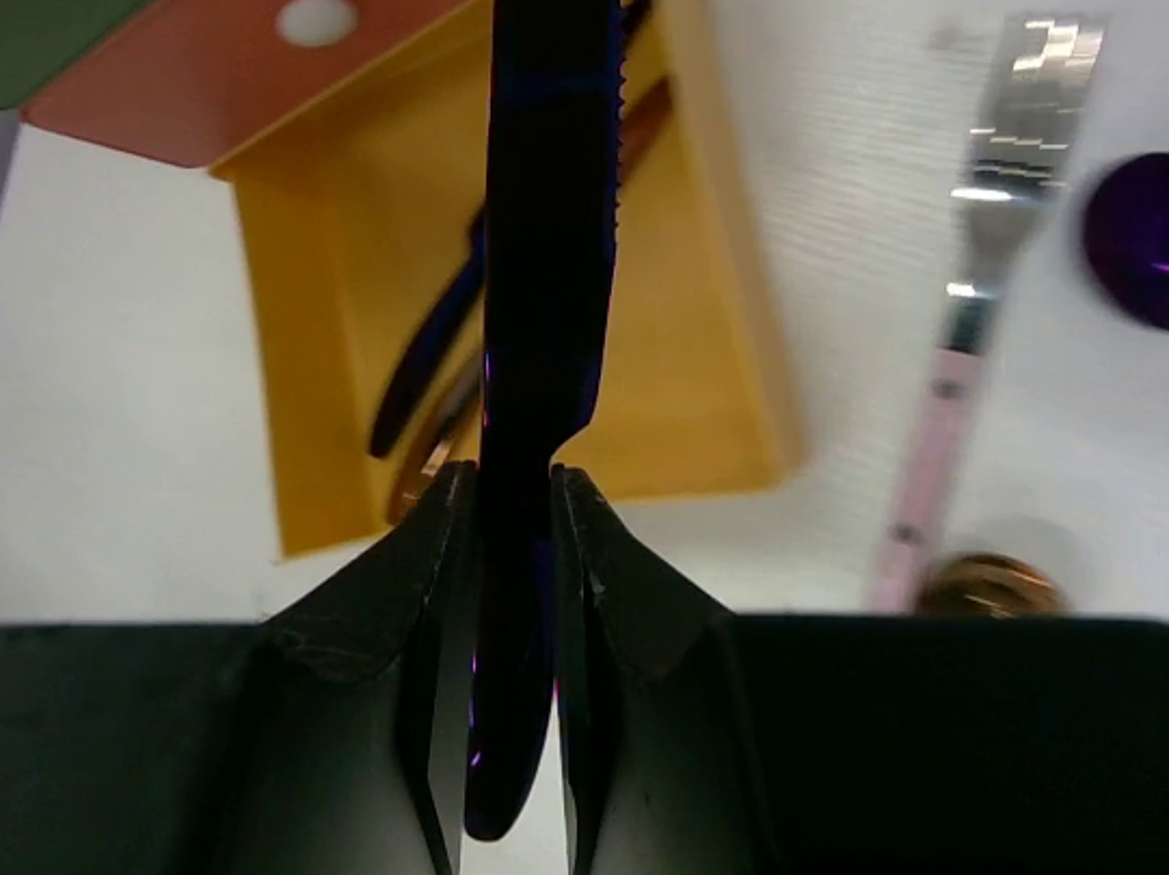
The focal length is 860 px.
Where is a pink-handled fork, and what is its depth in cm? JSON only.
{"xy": [960, 392], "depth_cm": 25.9}
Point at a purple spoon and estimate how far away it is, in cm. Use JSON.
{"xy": [1159, 219], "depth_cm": 22.2}
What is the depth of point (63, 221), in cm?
47.9
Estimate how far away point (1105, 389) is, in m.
0.246
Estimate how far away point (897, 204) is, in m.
0.275
